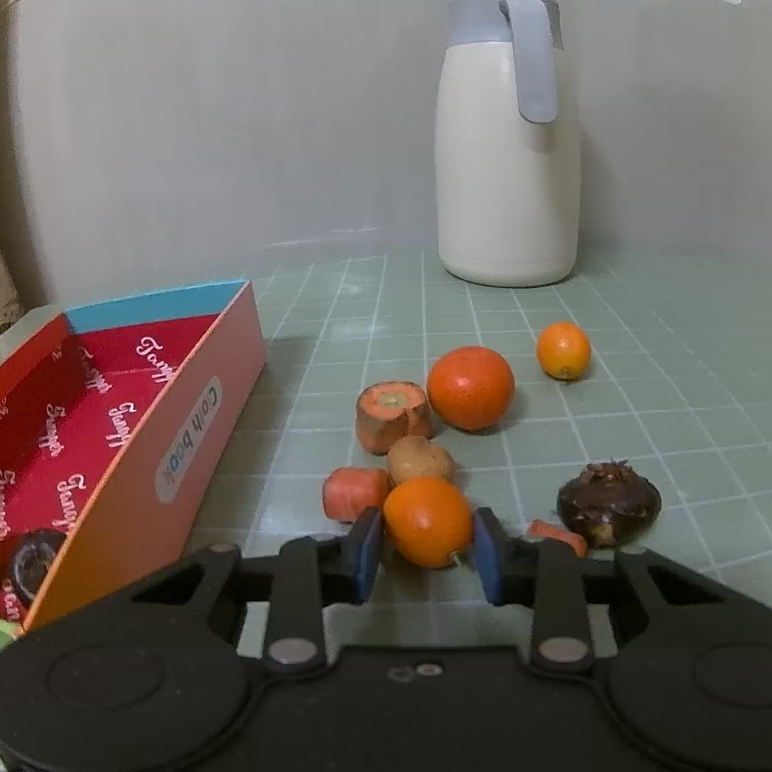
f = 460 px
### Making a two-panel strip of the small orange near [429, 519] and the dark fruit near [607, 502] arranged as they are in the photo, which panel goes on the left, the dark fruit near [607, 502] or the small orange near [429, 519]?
The small orange

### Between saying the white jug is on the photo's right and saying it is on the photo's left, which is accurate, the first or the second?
The first

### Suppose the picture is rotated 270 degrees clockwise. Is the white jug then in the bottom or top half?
Top

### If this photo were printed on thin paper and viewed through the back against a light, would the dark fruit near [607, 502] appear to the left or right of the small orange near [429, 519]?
Left

